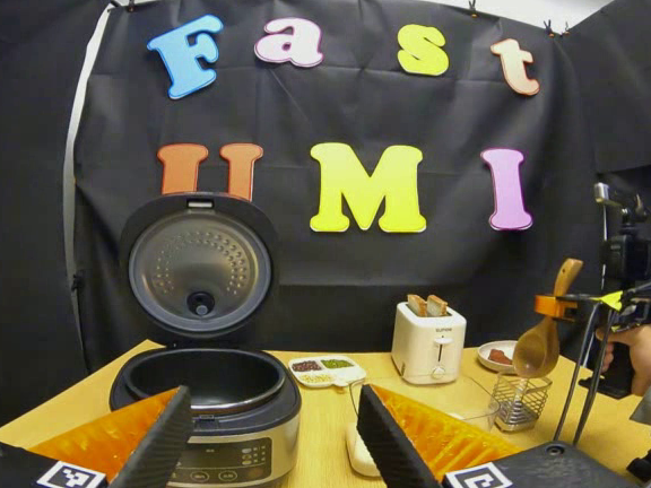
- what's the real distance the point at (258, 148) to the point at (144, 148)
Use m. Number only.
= 0.356
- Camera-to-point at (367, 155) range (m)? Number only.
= 1.011
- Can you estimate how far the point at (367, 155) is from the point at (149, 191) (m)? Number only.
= 0.651
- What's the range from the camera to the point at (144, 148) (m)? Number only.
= 0.958
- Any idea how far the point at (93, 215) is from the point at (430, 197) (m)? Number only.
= 1.028
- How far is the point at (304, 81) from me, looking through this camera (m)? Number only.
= 0.998
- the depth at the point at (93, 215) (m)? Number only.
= 0.944
